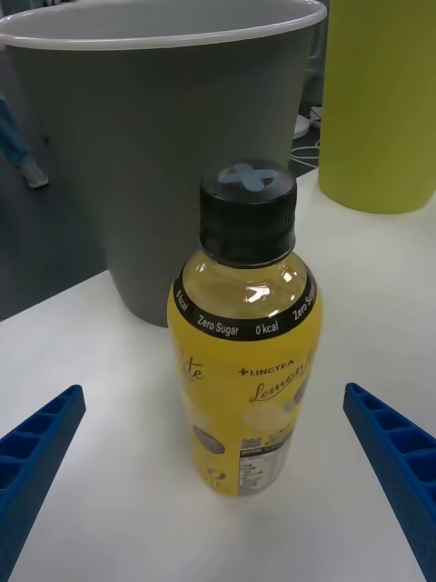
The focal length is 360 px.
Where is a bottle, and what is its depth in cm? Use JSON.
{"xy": [245, 364], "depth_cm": 12.4}
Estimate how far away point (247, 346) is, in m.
0.121
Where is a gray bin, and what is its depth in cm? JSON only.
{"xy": [154, 137], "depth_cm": 19.3}
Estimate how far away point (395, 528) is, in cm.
21.4
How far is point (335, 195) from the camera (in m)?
0.481
